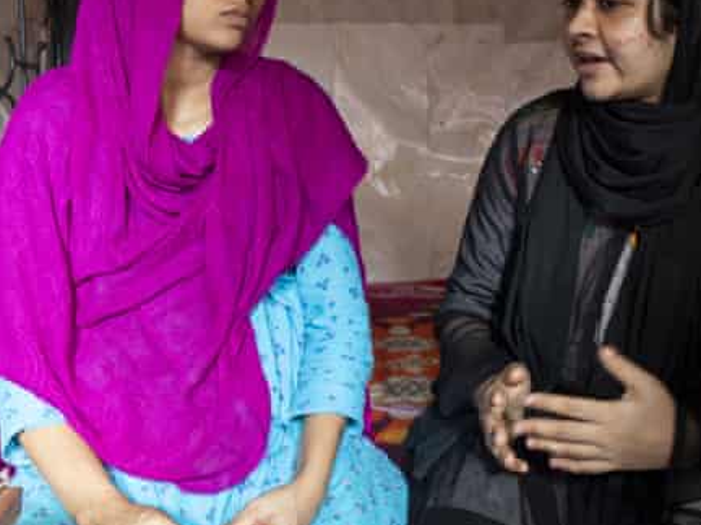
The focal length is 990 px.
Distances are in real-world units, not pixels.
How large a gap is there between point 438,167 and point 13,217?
9.51ft

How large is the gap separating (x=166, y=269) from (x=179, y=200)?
3.7 inches

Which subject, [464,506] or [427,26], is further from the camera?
[427,26]

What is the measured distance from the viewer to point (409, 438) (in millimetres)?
1483

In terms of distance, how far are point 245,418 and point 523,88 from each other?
2.95 meters

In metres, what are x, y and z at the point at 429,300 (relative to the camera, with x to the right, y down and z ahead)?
(0.27, 0.13, 3.35)

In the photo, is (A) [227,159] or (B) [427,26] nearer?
(A) [227,159]

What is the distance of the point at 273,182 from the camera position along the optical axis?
1.37 metres

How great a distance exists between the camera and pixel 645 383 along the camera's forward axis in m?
1.19

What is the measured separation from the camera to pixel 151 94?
1.30 meters

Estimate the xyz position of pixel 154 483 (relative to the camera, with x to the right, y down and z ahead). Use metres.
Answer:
(-0.24, 0.27, 1.26)

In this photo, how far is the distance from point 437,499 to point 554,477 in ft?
0.54

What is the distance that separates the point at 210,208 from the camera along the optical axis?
1.31m

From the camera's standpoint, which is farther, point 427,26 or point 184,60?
point 427,26

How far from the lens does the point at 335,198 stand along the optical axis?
1407 millimetres

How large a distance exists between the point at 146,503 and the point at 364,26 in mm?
2990

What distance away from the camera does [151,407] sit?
1.25 m

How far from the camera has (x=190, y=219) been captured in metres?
1.30

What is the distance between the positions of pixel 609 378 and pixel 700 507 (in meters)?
0.21

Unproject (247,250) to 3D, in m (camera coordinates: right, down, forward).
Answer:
(-0.14, -0.02, 1.33)

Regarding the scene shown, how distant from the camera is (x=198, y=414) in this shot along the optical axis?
1260mm
